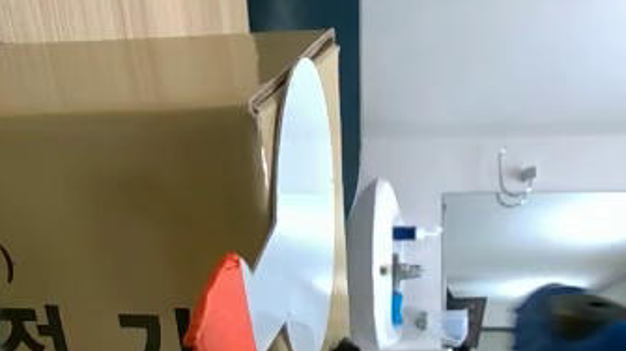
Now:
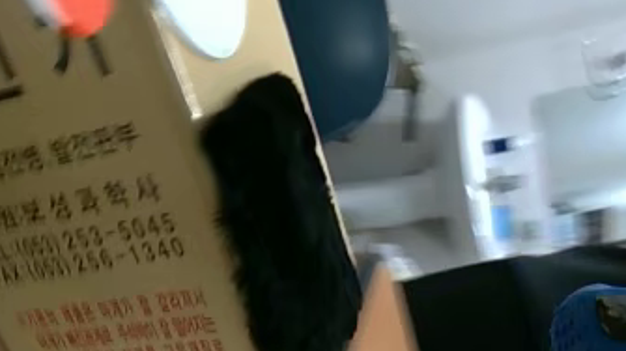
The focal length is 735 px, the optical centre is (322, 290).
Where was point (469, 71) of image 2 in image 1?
[384, 155]
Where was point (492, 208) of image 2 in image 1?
[393, 293]
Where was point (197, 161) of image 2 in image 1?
out of view
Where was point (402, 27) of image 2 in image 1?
hidden
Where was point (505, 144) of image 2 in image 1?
[412, 233]
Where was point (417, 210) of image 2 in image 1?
hidden
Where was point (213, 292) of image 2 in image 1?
out of view
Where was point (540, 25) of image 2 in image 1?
[458, 126]
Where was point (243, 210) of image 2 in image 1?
out of view
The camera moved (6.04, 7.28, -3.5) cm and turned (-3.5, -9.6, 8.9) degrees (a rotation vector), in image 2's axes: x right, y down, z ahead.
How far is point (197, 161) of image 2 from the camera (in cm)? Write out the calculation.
In image 1: out of view, so can't triangulate
Depth ≈ 20.3 cm
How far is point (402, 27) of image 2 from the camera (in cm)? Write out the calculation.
In image 1: hidden, so can't triangulate
Depth ≈ 263.6 cm
